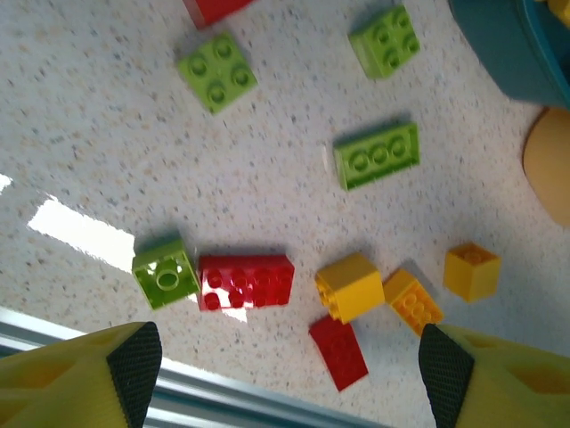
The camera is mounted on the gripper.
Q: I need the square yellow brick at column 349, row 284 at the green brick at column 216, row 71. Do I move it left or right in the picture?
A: Left
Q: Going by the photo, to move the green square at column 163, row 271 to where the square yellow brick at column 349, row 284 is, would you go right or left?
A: Right
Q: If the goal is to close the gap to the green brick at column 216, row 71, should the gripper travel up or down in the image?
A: Up
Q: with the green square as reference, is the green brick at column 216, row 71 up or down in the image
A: Up
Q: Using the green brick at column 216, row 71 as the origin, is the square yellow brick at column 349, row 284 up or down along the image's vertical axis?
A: Down
